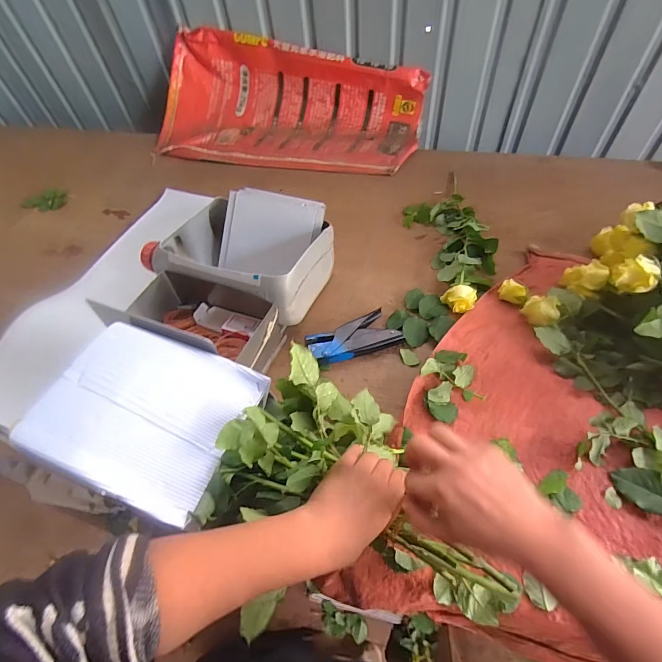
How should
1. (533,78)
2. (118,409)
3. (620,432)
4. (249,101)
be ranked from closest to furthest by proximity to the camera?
1. (118,409)
2. (620,432)
3. (533,78)
4. (249,101)

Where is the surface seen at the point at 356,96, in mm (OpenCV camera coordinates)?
(70, -651, 1048)

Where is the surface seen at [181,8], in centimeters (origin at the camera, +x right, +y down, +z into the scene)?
(-38.0, -82.1, 96.3)

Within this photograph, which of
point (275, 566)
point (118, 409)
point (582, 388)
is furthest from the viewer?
point (582, 388)

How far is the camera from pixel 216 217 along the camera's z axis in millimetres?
709

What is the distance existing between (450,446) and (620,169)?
90.4cm

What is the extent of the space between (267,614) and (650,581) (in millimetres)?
405

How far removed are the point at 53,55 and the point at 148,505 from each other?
4.747 feet

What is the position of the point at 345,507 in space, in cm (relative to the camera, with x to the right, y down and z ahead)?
(1.2, 15.1, 32.5)

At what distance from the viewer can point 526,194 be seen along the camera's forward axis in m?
0.804

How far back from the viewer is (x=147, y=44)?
1.066m

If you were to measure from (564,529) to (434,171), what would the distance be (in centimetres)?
80.0

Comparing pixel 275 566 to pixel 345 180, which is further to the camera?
pixel 345 180

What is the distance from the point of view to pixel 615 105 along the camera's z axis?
3.148 ft

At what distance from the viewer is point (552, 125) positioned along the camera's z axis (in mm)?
1027

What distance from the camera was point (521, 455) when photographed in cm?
49.0

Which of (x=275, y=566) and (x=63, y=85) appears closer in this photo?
(x=275, y=566)

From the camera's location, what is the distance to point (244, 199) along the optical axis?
2.180ft

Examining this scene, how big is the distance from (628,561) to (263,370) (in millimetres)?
500

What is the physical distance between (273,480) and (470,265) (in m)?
0.506

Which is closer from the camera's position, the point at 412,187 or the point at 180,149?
the point at 412,187

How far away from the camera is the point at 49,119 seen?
1.344 meters

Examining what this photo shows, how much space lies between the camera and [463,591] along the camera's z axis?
406 millimetres
